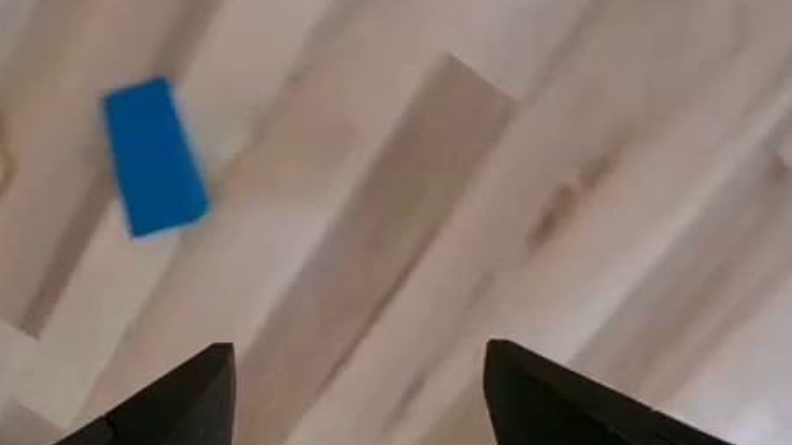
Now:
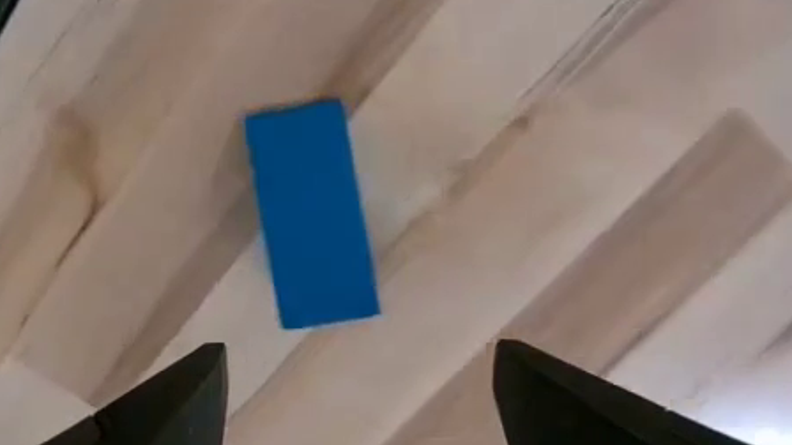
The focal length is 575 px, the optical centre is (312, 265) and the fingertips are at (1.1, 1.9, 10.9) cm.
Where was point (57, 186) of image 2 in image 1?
out of view
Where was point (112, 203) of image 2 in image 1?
[21, 168]
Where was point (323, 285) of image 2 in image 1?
[161, 205]
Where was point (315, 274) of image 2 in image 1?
[156, 198]
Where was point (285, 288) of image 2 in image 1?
[134, 210]
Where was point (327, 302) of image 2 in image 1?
[161, 215]
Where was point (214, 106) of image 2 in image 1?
[82, 91]
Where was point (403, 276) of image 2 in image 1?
[231, 202]
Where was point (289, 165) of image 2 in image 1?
[131, 124]
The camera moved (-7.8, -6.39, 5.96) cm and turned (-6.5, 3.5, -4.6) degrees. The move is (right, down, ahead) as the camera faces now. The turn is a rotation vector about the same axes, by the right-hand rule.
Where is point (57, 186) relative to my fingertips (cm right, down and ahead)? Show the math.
Same point in image 1: out of view, so can't triangulate
Depth by eye: about 18.1 cm
Right of the camera = (x - centre x) * depth / focal length = (57 - 312) * 18.1 / 575 = -8.0 cm
Down from the camera = (y - centre y) * depth / focal length = (186 - 265) * 18.1 / 575 = -2.5 cm
From the fingertips = (right, down, depth) - fingertips = (-8.0, -2.5, 18.1) - (1.1, 1.9, 10.9) = (-9.1, -4.4, 7.2) cm
Would the fingertips close on that exact spot? no
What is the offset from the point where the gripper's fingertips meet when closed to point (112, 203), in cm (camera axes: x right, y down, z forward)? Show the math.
Same point in image 1: (21, 168)
Lens distortion: small
Without the rotation = (21, 168) rotated by (6.5, -3.5, 4.6) degrees = (-22, 68)
Shift in y = 68 - 203 = -135 px
Pixels from centre = 68 - 265 = -197 px
Depth = (focal length * move down - pixels from centre * move ahead) / shift = (575 * (-6.39) - (-197) * 5.96) / (-135) = (-3674.25 - (-1174.12)) / (-135) = -2500.13 / (-135) = 18.5 cm
Right of the camera = (x - centre x) * depth / focal length = (112 - 312) * 18.5 / 575 = -6.4 cm
Down from the camera = (y - centre y) * depth / focal length = (203 - 265) * 18.5 / 575 = -2.0 cm
From the fingertips = (right, down, depth) - fingertips = (-6.4, -2.0, 18.5) - (1.1, 1.9, 10.9) = (-7.5, -3.9, 7.6) cm
Would the fingertips close on that exact spot? no
